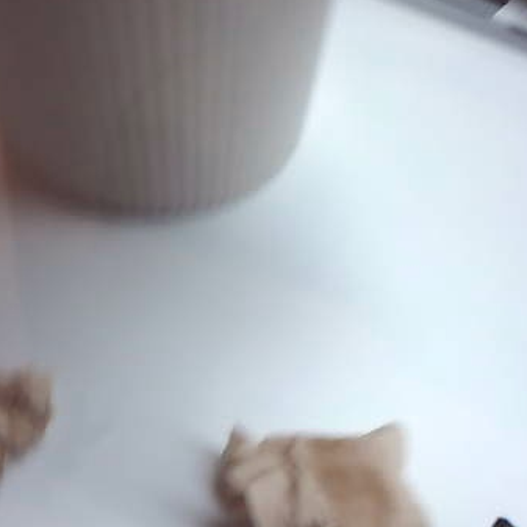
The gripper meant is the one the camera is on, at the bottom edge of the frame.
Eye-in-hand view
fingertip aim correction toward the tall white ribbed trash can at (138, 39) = 5.2cm to the left, then 0.1cm up
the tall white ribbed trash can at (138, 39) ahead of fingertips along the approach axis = 22.1cm
